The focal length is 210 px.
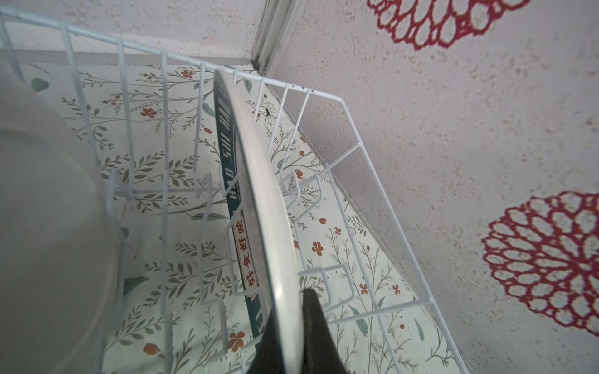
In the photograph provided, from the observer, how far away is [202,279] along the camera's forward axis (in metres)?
0.191

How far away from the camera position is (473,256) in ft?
1.016

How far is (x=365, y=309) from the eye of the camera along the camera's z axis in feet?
0.856

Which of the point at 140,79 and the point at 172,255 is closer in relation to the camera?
the point at 172,255

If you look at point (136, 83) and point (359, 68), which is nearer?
point (136, 83)

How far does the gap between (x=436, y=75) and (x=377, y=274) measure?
26.3 cm

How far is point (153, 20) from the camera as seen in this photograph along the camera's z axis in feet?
0.969

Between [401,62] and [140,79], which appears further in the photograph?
[401,62]

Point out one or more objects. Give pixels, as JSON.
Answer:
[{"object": "dish rack", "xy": [324, 93]}, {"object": "teal-rimmed plate", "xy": [256, 194]}]

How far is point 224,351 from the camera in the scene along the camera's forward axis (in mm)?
175

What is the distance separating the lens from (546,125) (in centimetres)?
22.4

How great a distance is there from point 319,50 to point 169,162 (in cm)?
30.4

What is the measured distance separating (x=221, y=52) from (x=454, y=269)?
1.754 ft

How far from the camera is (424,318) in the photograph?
301mm

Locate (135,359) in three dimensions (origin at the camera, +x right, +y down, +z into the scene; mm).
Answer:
(-117, 119, 150)

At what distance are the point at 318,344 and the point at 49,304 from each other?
0.363 feet

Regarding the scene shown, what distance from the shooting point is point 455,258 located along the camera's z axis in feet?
1.071

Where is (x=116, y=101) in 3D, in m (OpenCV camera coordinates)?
(-0.205, -0.085, 0.237)
